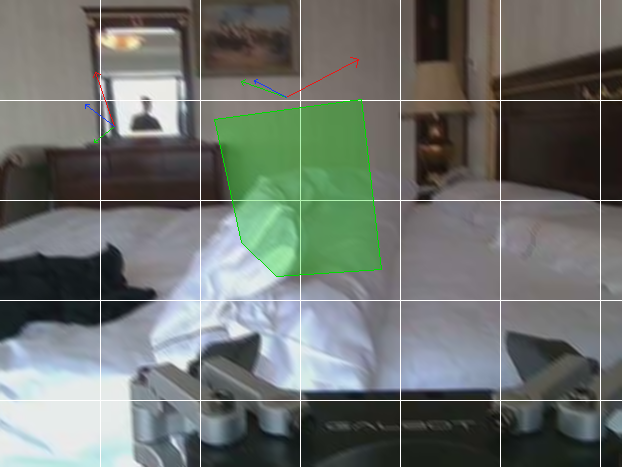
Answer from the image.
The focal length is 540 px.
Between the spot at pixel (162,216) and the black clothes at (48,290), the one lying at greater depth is the spot at pixel (162,216).
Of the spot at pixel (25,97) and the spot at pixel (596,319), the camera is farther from the spot at pixel (25,97).
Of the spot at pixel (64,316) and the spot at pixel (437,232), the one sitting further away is the spot at pixel (437,232).
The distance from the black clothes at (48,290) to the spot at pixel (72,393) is 12.8 inches.
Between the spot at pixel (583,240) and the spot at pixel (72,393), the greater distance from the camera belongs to the spot at pixel (583,240).
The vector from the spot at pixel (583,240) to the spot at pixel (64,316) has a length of 45.1 inches.
